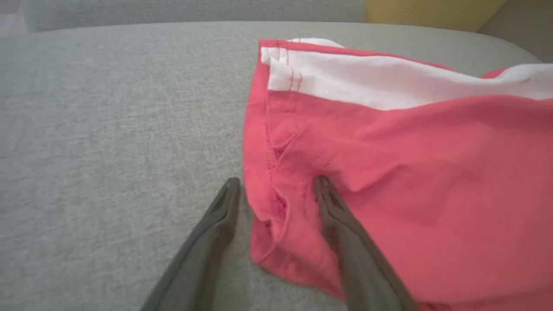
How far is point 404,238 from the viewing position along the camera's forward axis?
0.092m

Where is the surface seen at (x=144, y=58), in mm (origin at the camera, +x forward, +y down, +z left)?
(141, -73, 91)

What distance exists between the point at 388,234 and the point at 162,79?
15.5 centimetres

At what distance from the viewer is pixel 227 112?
127mm

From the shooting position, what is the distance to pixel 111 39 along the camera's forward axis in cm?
15.0

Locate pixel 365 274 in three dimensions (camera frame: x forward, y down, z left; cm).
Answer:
(6.2, 3.3, -2.6)

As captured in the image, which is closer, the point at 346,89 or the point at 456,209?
the point at 456,209

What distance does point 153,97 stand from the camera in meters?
0.124

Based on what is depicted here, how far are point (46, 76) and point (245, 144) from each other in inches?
5.18

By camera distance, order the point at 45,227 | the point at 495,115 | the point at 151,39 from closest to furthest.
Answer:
the point at 45,227, the point at 495,115, the point at 151,39

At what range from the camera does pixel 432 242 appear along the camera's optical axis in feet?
0.300

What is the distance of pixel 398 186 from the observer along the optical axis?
4.04 inches

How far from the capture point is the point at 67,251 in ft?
0.257

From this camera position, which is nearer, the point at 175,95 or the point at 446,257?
the point at 446,257

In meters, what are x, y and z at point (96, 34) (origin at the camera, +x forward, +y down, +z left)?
(0.153, -0.100, 0.137)

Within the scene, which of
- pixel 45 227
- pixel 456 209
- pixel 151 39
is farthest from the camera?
pixel 151 39

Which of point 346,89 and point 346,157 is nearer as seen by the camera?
point 346,157

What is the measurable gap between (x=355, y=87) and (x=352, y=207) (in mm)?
79

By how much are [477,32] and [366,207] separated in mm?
726

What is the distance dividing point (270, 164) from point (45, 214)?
0.098 metres

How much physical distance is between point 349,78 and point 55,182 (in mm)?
164

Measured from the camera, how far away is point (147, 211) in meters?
0.091

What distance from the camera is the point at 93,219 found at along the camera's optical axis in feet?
0.281
